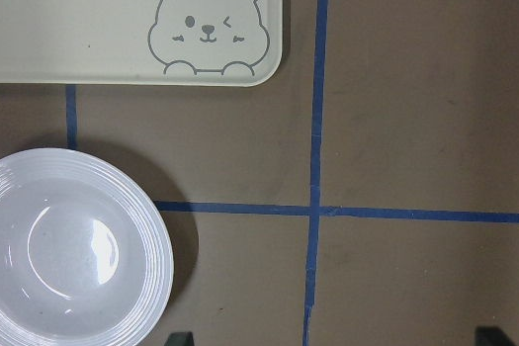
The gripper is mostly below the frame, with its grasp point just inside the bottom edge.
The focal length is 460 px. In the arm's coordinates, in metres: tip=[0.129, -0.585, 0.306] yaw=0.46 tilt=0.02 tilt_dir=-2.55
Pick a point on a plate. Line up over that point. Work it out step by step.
Plate: at (68, 259)
Going straight down, the gripper lands at: (317, 201)
Gap right in the image ≈ -0.260 m
Gap up in the image ≈ -0.058 m
Image right, in the arm's axes = (cos(yaw), sin(yaw)) = (cos(0.46), sin(0.46)) = (0.896, 0.444)
Image up, in the arm's axes = (-sin(yaw), cos(yaw)) = (-0.444, 0.896)
Move = gap right * image right + gap up * image up = -0.260 * (0.896, 0.444) + (-0.058) * (-0.444, 0.896) = (-0.207, -0.167) m
New position = tip + move = (0.129, -0.585) + (-0.207, -0.167) = (-0.078, -0.752) m
Distance to move = sqrt((-0.207)^2 + (-0.167)^2) = 0.266 m
Already lined up (within 0.02 m)? 0.266 >= 0.02, so no
